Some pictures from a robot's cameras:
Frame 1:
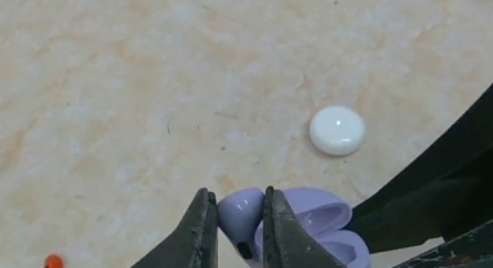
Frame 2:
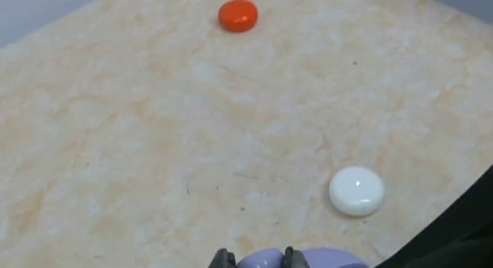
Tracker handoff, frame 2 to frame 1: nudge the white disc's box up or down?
Up
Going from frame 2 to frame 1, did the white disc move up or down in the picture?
Up
